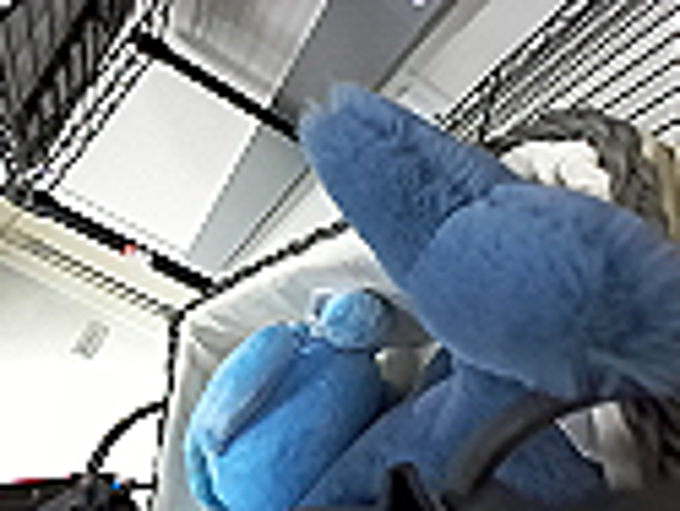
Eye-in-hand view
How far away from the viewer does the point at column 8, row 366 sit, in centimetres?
248.6 cm
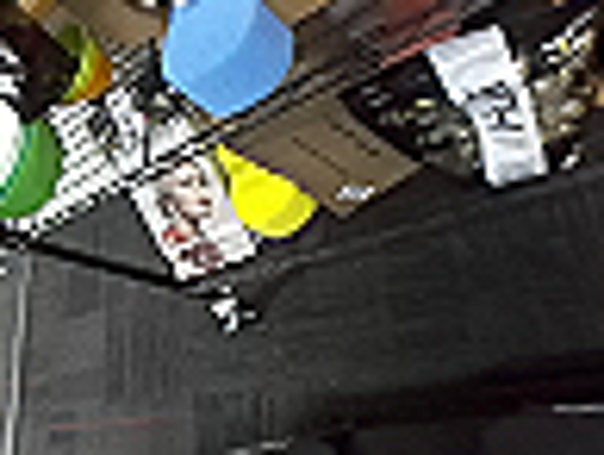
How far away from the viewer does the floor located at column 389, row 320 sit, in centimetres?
104.0 cm
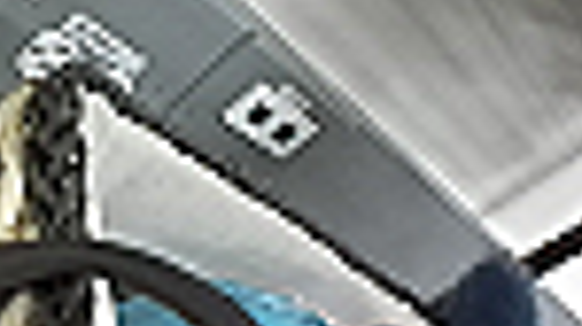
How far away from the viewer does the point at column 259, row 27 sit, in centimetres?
42.3 cm
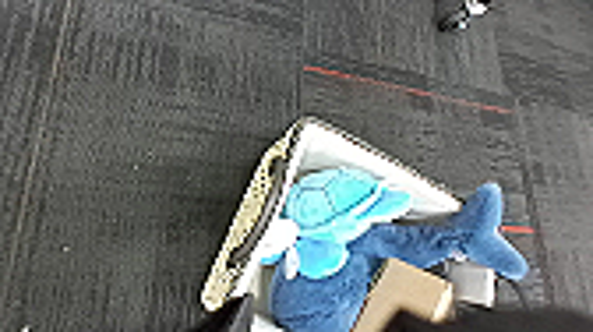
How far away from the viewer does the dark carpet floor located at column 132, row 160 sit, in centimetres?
50.6 cm
